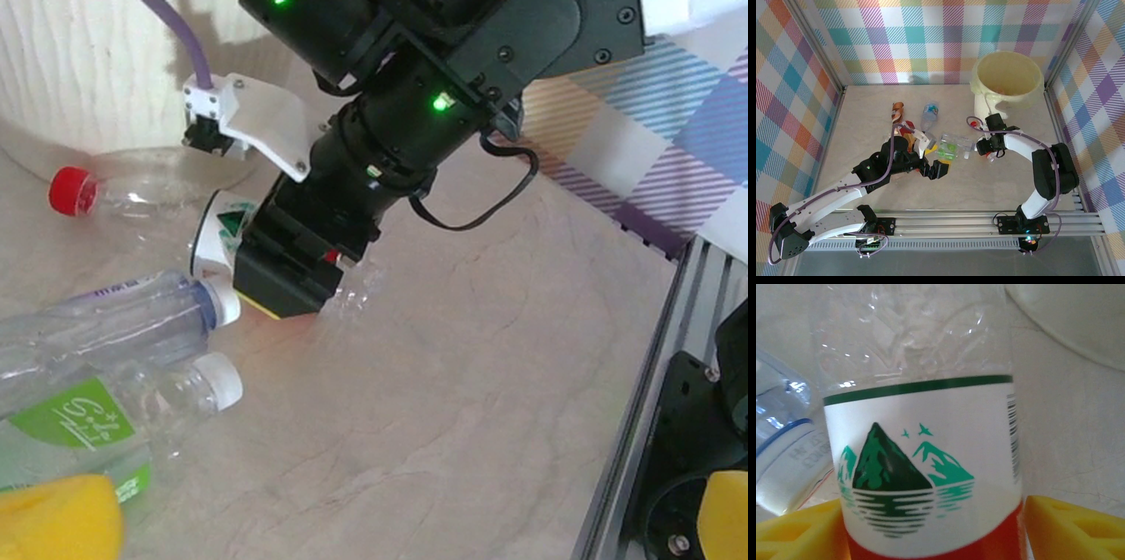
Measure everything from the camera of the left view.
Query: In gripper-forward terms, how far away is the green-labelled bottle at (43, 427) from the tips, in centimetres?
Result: 14.1 centimetres.
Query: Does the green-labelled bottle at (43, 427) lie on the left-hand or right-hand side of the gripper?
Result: Left.
